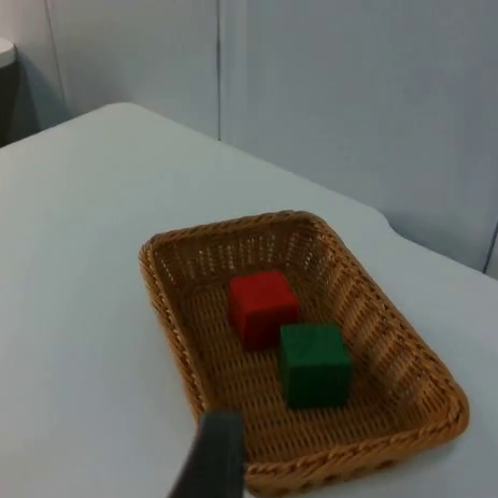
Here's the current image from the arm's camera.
<question>If the image were cropped to keep only x < width / 2, would the part of the basket at x=408, y=406 be cut out?</question>
<answer>yes</answer>
<question>Is a small cleared corner of the counter enough for the red cube at x=265, y=306 if it's enough for the basket at x=408, y=406?</question>
<answer>yes</answer>
<question>Is this statement false or true: the green cube at x=314, y=365 is larger than the basket at x=408, y=406 in real life?</question>
<answer>false</answer>
